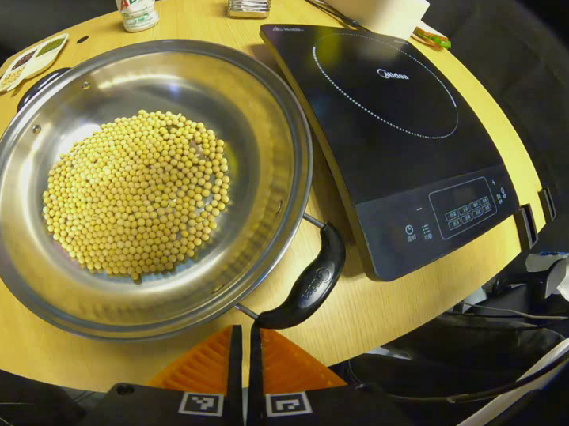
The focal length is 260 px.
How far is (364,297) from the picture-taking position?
21.8 cm

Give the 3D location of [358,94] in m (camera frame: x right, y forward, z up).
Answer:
(0.079, 0.222, 0.133)

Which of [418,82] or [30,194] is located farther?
[418,82]

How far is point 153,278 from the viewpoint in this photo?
6.78 inches

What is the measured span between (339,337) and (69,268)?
25.0cm

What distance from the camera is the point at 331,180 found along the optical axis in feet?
0.791

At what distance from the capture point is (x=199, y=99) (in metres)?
0.208

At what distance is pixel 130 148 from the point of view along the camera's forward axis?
19.4 cm

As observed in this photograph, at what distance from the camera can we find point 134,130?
0.651 ft

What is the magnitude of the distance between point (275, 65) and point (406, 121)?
18.2 cm

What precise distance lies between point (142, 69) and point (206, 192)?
159 mm

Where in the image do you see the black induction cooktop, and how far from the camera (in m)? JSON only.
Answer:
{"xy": [393, 137], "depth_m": 0.214}

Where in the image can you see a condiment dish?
(31, 64)

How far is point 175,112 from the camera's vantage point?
0.213 meters

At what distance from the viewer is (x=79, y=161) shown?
17.9 centimetres

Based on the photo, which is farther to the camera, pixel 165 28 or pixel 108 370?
pixel 165 28

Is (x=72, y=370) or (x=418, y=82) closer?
(x=72, y=370)

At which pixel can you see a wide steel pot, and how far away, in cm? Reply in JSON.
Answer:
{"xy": [259, 121], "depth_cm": 19.3}

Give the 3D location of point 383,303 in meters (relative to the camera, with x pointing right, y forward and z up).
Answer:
(0.099, 0.219, -0.098)

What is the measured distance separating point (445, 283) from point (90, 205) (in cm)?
37.6
